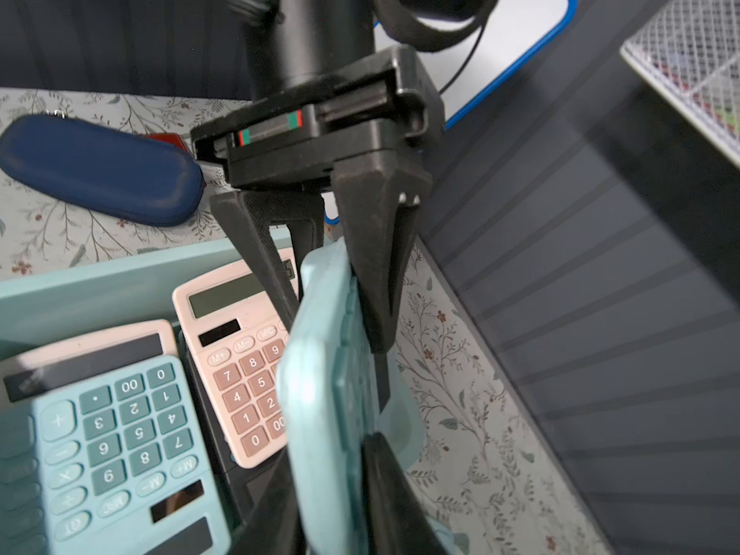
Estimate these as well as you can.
Question: What is the Euclidean distance between the spot at pixel (616, 152) and the spot at pixel (482, 508)?
(a) 0.293m (b) 0.433m
Answer: (b)

Question: Would you say the spot at pixel (202, 96) sits under 0.9m away from the camera?
(a) Yes (b) No
Answer: (a)

Question: Which is farther away in this picture, the spot at pixel (375, 153) or the spot at pixel (651, 222)?
(a) the spot at pixel (375, 153) (b) the spot at pixel (651, 222)
Answer: (b)

Question: the spot at pixel (70, 490) or the spot at pixel (482, 508) nearer to camera
(a) the spot at pixel (70, 490) (b) the spot at pixel (482, 508)
Answer: (a)

Question: Please give distance of the spot at pixel (651, 222) from the spot at pixel (375, 153).
(a) 0.422m (b) 0.868m
Answer: (a)

Question: Please compute the straight-line distance between the spot at pixel (7, 389) and the spot at pixel (70, 490).
(a) 0.079m (b) 0.150m
Answer: (a)

Question: Camera-to-spot at pixel (616, 152) range?
(a) 0.391m (b) 0.225m
Answer: (a)

Question: Distance of the spot at pixel (7, 389) from the lens?
(a) 0.287m (b) 0.436m (c) 0.189m
Answer: (c)

